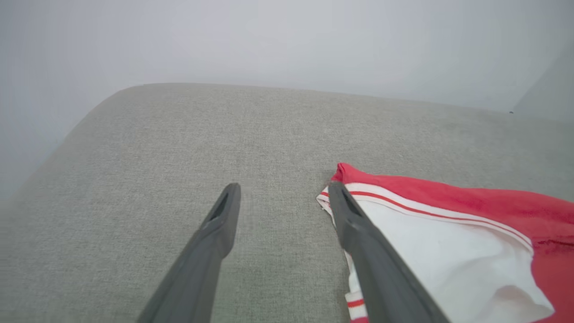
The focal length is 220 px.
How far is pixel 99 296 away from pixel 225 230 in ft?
0.563

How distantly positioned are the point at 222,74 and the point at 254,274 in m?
0.484

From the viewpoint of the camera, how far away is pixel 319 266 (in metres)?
0.185

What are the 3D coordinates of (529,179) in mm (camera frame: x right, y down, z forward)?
(318, 34, 271)

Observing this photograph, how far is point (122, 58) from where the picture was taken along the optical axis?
50.2cm

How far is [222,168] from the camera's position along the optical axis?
253mm

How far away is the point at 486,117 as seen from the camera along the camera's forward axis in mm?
384

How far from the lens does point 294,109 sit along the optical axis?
350 mm

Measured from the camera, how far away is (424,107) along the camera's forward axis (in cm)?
38.9

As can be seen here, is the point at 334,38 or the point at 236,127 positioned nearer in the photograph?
the point at 236,127

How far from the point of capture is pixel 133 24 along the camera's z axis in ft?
1.490

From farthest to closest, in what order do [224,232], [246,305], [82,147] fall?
[82,147] > [246,305] > [224,232]

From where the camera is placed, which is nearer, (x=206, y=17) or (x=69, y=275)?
(x=69, y=275)

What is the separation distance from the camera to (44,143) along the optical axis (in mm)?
661

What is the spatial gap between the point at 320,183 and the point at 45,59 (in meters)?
0.700

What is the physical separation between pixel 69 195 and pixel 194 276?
264 millimetres

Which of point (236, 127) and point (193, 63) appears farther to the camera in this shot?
point (193, 63)

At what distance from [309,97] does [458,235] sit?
0.921 ft

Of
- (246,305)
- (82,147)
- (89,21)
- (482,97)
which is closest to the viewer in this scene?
(246,305)

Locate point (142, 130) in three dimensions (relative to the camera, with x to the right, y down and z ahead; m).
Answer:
(-0.197, -0.033, 0.304)

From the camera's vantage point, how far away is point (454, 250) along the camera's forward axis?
0.611 ft

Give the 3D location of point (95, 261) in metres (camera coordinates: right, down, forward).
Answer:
(-0.161, 0.092, 0.181)

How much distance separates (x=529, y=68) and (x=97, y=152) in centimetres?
97.3
